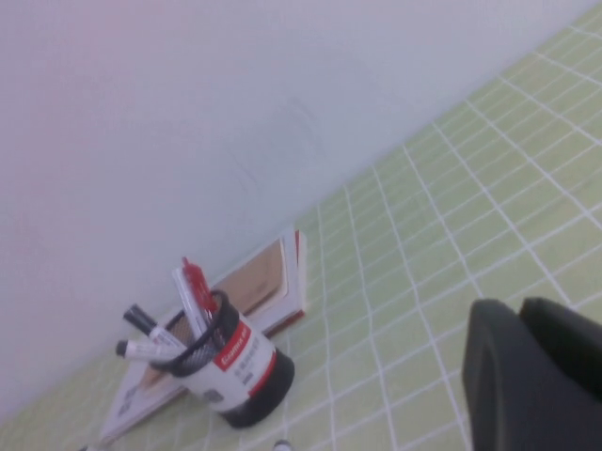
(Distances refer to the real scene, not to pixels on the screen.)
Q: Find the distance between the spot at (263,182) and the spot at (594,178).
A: 17.3 in.
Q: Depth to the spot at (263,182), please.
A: 30.9 in.
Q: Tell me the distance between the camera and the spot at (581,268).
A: 15.0 in.
